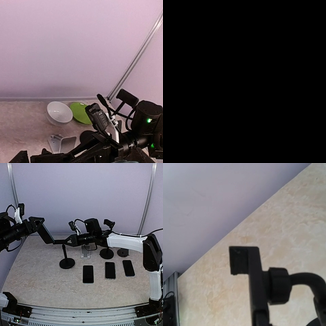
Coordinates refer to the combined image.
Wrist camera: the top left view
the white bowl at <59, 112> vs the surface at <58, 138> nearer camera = surface at <58, 138>
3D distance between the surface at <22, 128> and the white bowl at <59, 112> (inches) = 7.5
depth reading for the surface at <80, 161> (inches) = 9.8
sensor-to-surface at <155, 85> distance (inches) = 32.9
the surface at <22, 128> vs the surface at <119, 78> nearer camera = surface at <22, 128>
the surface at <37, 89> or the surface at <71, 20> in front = surface at <71, 20>
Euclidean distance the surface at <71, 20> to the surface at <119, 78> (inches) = 22.8
